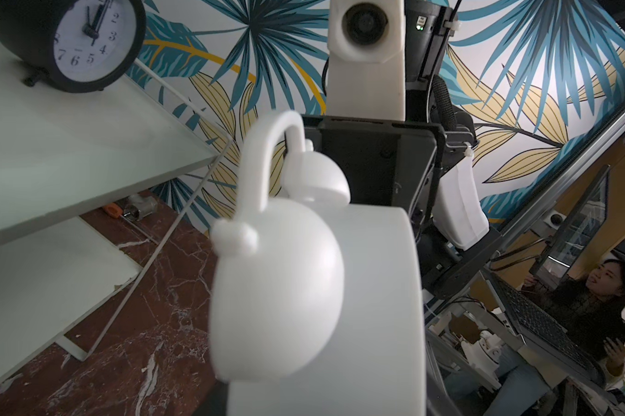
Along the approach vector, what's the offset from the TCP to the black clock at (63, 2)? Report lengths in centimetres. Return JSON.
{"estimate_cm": 16.1}
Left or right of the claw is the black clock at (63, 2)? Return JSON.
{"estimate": "left"}
